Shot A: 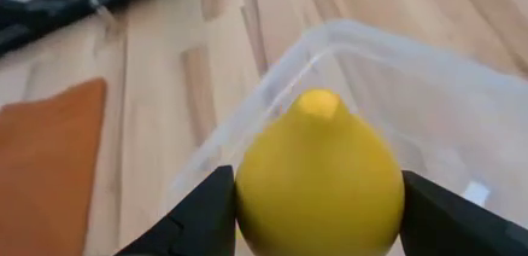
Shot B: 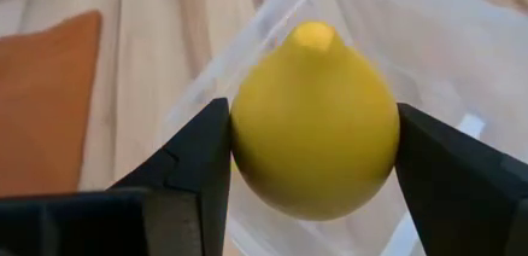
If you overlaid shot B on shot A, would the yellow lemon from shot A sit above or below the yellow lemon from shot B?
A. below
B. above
A
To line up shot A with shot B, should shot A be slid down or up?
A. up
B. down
A
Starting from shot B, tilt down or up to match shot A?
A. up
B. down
A
